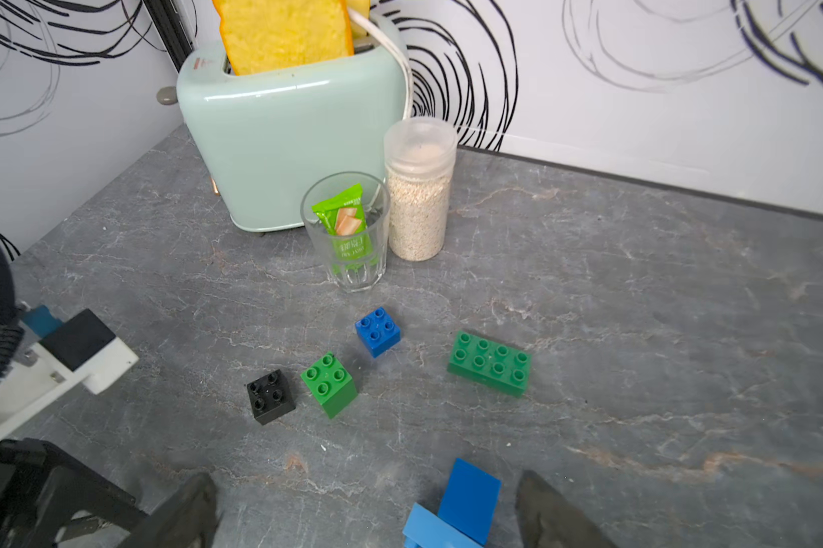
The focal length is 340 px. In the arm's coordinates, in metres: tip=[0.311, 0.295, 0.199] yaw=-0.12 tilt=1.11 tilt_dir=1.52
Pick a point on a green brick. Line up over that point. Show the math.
Green brick: at (488, 362)
Spot straight below the gripper: (401, 532)
Gap right in the image ≈ 0.080 m
Gap up in the image ≈ 0.113 m
Image right, in the arm's axes = (cos(yaw), sin(yaw)) = (cos(-0.12), sin(-0.12)) = (0.993, -0.120)
Image up, in the arm's axes = (-sin(yaw), cos(yaw)) = (0.120, 0.993)
Move = gap right × image right + gap up × image up = 0.080 × (0.993, -0.120) + 0.113 × (0.120, 0.993) = (0.093, 0.103) m
New position = tip + move = (0.311, 0.295) + (0.093, 0.103) = (0.404, 0.398) m
Distance to move = √(0.093² + 0.103²) = 0.139 m
Lined up already (within 0.02 m)? 0.139 ≥ 0.02, so no
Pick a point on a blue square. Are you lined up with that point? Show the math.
Blue square: at (378, 331)
Spot straight below the gripper: (401, 532)
Gap right in the image ≈ -0.013 m
Gap up in the image ≈ 0.143 m
Image right, in the arm's axes = (cos(yaw), sin(yaw)) = (cos(-0.12), sin(-0.12)) = (0.993, -0.120)
Image up, in the arm's axes = (-sin(yaw), cos(yaw)) = (0.120, 0.993)
Move = gap right × image right + gap up × image up = -0.013 × (0.993, -0.120) + 0.143 × (0.120, 0.993) = (0.004, 0.144) m
New position = tip + move = (0.311, 0.295) + (0.004, 0.144) = (0.315, 0.439) m
Distance to move = √(0.004² + 0.144²) = 0.144 m
Lined up (within 0.02 m)? 0.144 ≥ 0.02, so no
